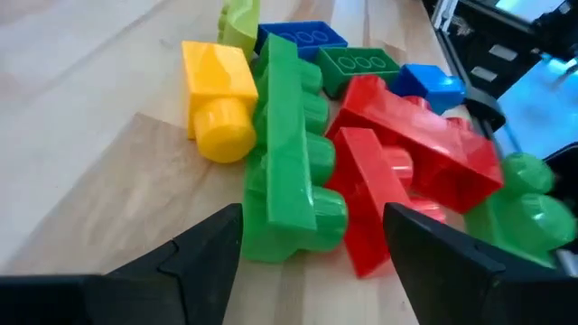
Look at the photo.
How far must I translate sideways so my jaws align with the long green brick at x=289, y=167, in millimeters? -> Left: 11 mm
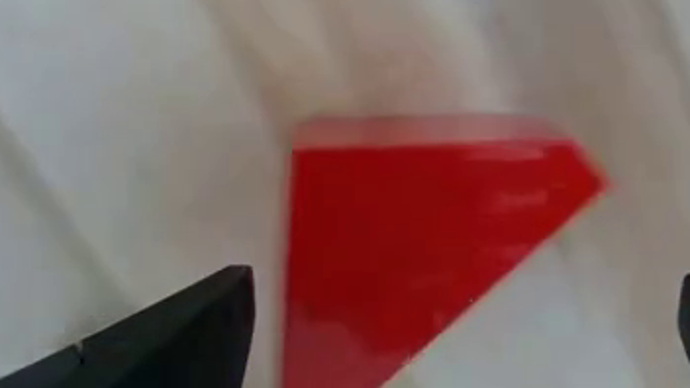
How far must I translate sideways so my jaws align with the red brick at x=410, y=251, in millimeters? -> Left: 10 mm
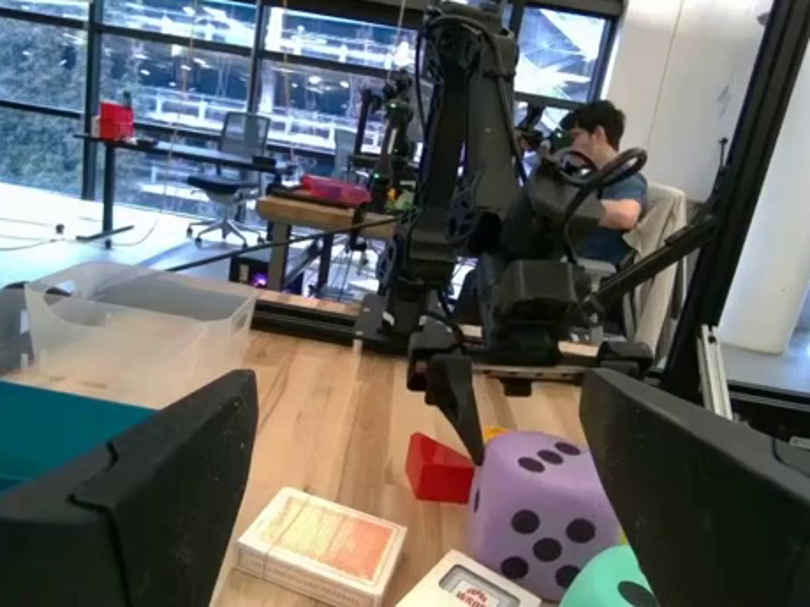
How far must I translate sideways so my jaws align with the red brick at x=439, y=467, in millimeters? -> Right: 36 mm
